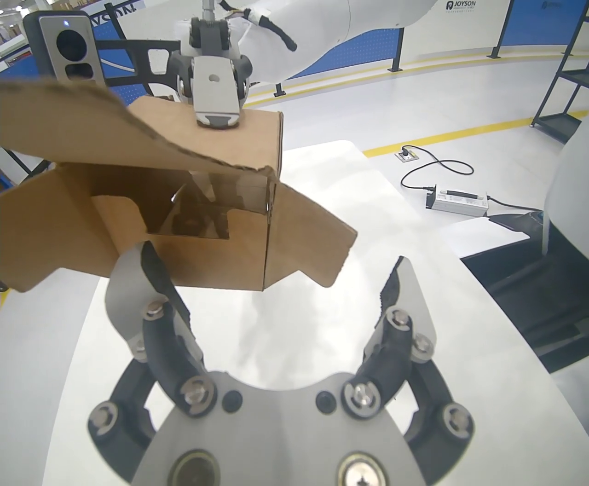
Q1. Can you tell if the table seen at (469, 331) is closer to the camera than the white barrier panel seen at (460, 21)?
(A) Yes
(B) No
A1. A

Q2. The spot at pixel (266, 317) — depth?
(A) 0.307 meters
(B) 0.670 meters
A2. A

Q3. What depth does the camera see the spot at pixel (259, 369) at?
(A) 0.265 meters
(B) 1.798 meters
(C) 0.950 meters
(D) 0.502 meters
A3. A

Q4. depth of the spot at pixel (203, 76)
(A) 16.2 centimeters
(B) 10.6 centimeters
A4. B

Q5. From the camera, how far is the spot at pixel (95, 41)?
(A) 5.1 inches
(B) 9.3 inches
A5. A

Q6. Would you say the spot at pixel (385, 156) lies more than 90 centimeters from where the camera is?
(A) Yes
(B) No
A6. A

